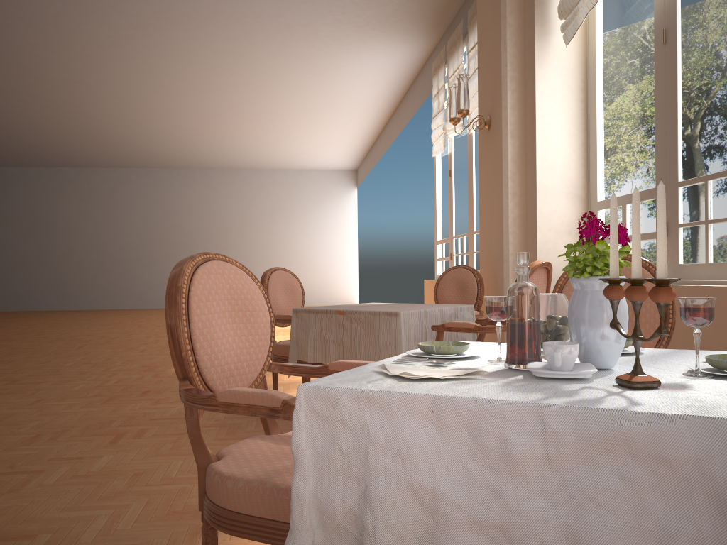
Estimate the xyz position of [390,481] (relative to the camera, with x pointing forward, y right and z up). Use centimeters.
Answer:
(99, 4, -32)

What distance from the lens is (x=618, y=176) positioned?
3.74m

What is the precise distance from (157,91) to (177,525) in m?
9.69

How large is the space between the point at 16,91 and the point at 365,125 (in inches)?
252

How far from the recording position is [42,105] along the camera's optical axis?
1131cm

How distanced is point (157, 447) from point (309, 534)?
2.39 meters

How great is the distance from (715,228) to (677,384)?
7.29 ft

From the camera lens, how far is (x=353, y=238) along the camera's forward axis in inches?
732

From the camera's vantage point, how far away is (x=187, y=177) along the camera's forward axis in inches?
709

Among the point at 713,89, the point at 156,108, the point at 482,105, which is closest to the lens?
the point at 713,89

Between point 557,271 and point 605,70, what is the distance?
1.27 metres

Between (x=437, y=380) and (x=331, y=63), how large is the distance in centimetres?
887

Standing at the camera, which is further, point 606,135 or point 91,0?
point 91,0

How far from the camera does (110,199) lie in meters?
17.8

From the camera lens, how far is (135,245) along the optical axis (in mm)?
17854

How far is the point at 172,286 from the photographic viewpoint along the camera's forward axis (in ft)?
5.02

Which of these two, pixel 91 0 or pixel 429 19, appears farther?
pixel 429 19

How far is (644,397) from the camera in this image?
925 millimetres

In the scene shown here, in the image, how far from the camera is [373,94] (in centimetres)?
1087

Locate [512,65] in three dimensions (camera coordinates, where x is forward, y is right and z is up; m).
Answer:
(4.23, 1.00, 1.44)

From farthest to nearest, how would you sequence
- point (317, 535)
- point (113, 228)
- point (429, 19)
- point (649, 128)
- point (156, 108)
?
point (113, 228), point (156, 108), point (429, 19), point (649, 128), point (317, 535)

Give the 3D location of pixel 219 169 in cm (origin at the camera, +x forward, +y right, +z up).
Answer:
(1812, -416, 319)

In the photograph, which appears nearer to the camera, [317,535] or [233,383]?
[317,535]
